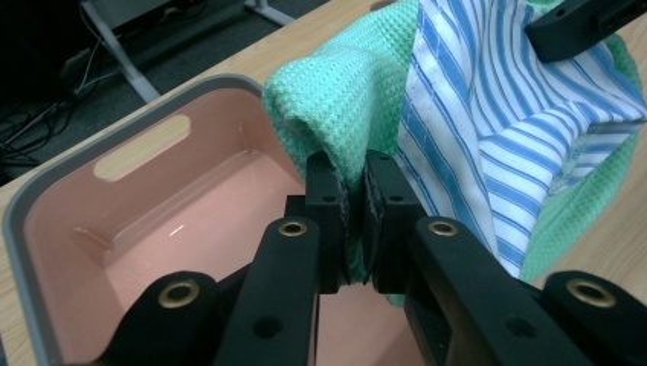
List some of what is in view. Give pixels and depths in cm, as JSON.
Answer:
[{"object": "pink plastic bin", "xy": [154, 221], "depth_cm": 29.9}]

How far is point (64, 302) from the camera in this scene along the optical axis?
0.201m

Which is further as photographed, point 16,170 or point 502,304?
point 16,170

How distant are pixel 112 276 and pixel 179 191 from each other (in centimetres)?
9.0

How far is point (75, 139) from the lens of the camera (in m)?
1.358

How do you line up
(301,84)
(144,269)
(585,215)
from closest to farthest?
1. (301,84)
2. (585,215)
3. (144,269)

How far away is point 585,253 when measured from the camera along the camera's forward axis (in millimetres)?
249

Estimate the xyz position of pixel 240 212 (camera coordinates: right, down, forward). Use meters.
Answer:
(-0.075, 0.026, 0.297)

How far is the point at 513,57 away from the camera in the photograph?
0.128 metres

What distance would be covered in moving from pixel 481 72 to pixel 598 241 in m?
0.217

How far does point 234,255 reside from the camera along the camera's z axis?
27.4 cm

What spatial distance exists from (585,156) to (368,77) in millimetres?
115

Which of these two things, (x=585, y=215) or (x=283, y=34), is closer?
(x=585, y=215)

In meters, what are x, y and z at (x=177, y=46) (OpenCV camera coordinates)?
(-0.750, -0.704, 1.692)

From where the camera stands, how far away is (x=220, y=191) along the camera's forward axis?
1.026 ft

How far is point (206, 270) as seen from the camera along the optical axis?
0.268 meters

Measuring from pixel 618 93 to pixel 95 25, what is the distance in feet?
5.659

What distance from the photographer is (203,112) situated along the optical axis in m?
0.288
